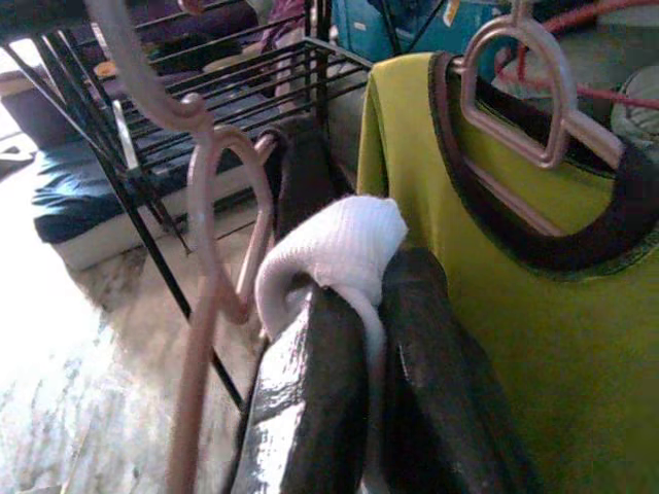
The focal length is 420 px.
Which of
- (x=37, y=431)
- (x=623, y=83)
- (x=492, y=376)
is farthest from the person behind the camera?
(x=37, y=431)

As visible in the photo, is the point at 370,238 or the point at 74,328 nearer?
the point at 370,238

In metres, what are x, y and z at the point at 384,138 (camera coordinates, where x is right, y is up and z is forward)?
(0.037, 0.082, 0.307)

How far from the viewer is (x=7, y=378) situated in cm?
99.9

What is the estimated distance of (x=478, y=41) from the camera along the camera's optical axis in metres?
0.21

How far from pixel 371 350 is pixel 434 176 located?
21.3 centimetres

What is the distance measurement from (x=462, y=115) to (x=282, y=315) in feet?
0.66

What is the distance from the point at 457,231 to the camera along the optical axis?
9.78 inches

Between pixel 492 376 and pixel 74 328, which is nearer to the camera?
pixel 492 376

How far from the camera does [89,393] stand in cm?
93.3

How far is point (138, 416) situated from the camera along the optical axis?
87.7 cm

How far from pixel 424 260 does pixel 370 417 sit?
29 mm

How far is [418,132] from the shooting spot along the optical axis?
0.27 metres

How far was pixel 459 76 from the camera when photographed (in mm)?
236

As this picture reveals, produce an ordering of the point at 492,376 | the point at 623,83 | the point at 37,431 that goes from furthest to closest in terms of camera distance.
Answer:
the point at 37,431 → the point at 623,83 → the point at 492,376

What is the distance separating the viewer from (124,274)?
1193 millimetres

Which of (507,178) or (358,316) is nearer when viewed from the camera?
(358,316)

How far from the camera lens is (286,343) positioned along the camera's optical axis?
6.5cm

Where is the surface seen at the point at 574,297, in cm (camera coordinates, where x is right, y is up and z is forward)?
(10.8, -2.1, 18.8)

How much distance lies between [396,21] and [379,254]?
921 mm

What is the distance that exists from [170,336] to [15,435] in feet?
1.18

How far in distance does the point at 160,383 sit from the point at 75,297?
438 mm

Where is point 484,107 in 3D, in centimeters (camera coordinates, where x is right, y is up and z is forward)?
(8.3, 7.9, 22.9)
